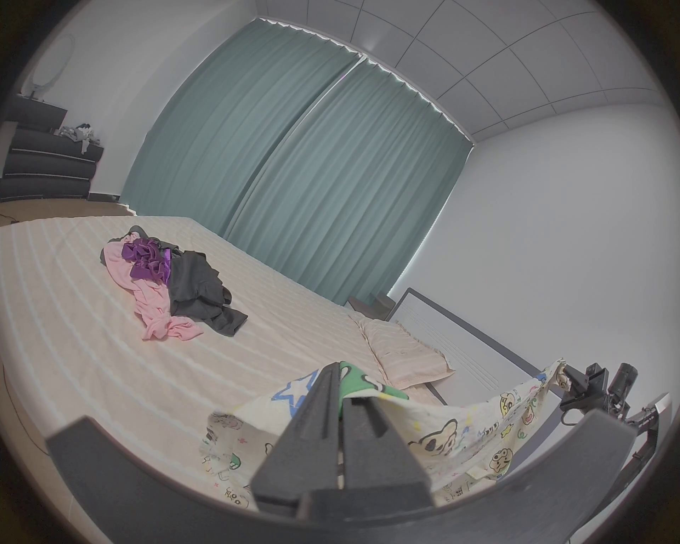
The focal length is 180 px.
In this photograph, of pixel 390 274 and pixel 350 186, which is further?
pixel 390 274

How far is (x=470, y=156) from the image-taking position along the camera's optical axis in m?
1.722

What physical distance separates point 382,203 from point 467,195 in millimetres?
883

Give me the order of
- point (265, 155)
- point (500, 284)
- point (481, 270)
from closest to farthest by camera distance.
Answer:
point (500, 284), point (481, 270), point (265, 155)

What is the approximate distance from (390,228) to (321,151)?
101.9 centimetres

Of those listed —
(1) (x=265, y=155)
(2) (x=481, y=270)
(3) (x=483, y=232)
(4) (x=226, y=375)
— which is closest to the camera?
(4) (x=226, y=375)

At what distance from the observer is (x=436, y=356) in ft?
3.071

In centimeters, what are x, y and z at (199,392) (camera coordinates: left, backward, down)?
(29.8, -28.6, 25.7)

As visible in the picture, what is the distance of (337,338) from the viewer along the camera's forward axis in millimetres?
945

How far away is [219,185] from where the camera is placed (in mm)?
1462

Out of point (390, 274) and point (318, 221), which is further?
point (390, 274)

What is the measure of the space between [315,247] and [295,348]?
1.205 meters

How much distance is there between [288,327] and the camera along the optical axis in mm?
763

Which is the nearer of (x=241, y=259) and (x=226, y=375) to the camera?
(x=226, y=375)

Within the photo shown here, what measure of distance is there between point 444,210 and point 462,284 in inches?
40.90

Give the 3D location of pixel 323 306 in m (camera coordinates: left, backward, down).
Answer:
(0.111, -1.300, 0.246)

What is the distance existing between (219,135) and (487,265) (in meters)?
2.533

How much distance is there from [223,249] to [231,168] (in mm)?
927

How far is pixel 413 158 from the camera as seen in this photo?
167.0cm

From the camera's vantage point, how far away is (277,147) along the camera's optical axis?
1.435 metres

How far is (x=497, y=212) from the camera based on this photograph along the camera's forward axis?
1.105 m

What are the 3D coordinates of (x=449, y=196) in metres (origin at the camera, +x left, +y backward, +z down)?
(-1.259, -1.812, -0.865)

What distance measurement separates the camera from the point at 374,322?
129.9 centimetres
